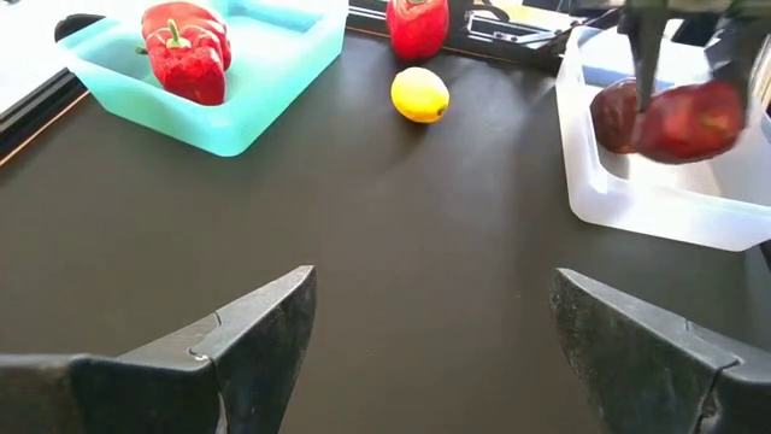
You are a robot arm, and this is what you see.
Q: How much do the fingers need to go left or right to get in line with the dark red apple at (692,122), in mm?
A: It's 212 mm right.
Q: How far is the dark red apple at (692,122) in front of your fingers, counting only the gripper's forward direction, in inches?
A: 7.7 in forward.
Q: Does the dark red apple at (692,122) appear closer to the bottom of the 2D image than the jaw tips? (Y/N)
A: N.
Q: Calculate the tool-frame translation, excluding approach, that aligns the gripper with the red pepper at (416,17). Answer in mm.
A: It's 20 mm right and 124 mm up in the gripper's frame.
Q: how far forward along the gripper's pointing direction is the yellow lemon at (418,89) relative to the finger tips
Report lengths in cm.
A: Roughly 33.0 cm.
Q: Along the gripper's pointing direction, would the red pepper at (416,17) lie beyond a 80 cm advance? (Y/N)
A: N
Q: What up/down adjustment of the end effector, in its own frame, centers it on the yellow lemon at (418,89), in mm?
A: The gripper should go 46 mm up.
